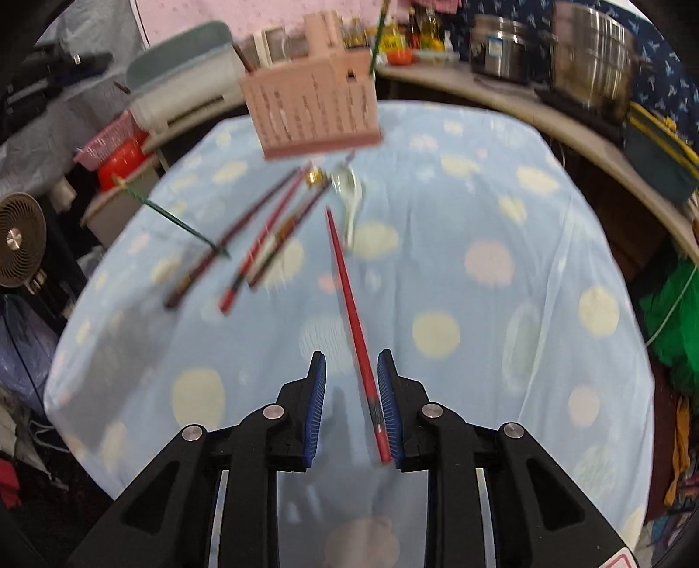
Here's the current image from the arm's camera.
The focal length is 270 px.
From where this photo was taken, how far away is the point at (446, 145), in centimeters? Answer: 33.0 cm.
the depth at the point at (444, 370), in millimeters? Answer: 161 mm.
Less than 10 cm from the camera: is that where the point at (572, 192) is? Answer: Nope.
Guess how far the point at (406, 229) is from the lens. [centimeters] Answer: 24.0 cm.
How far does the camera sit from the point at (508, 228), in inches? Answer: 8.6 in.
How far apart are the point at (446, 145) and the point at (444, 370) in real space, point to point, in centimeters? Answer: 32.0 cm.
